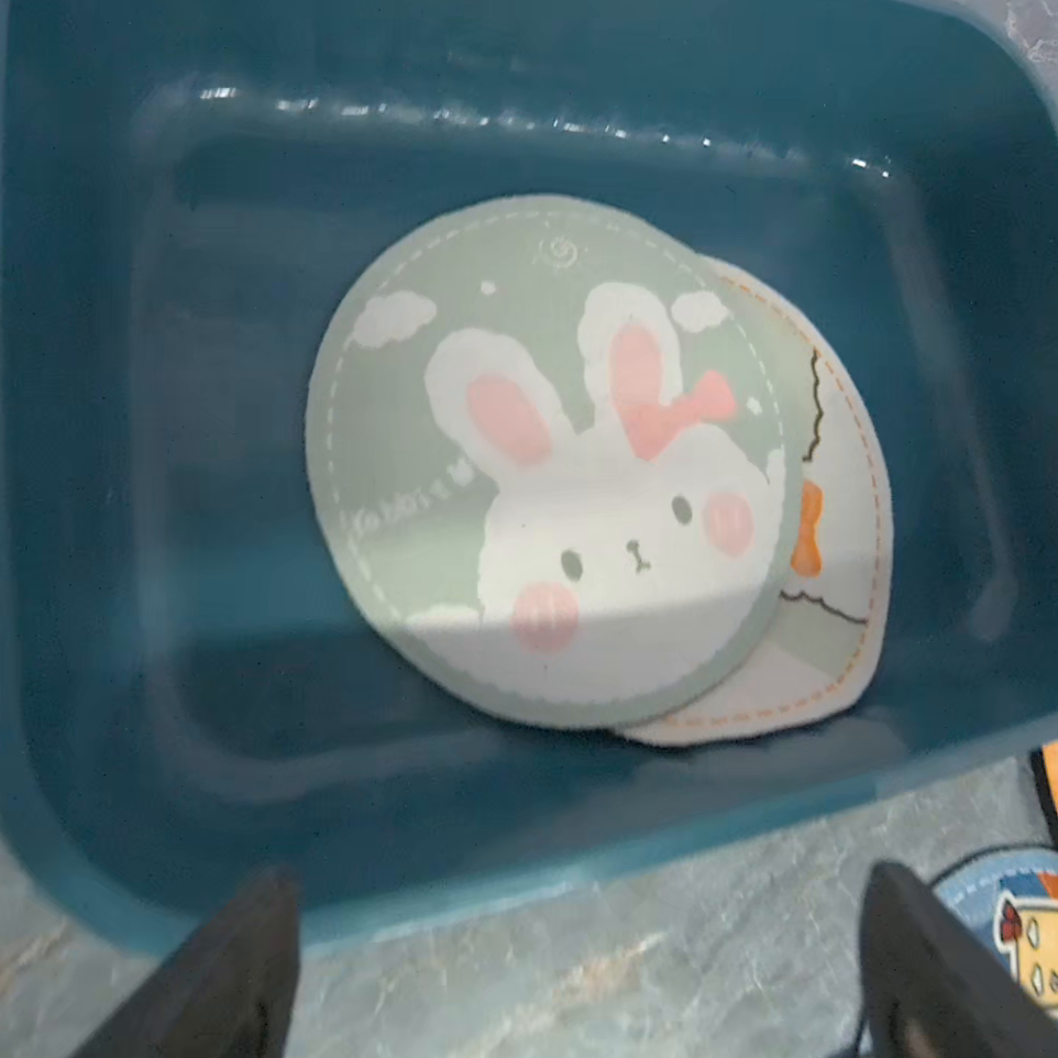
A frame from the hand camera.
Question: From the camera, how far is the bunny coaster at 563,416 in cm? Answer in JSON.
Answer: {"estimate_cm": 25.8}

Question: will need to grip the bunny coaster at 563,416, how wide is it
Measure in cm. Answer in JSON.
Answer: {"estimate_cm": 18.2}

